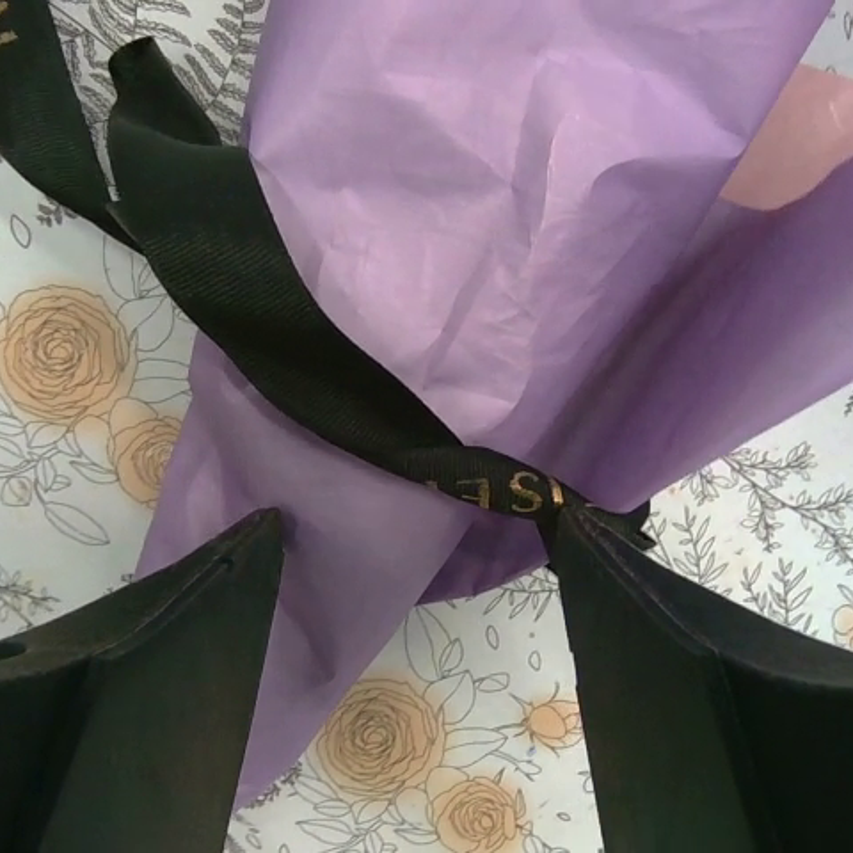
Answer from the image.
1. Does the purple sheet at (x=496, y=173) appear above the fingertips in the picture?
yes
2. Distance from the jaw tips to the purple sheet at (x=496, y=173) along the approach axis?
46 mm
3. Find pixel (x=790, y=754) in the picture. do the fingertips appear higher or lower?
higher
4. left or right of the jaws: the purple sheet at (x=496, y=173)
right
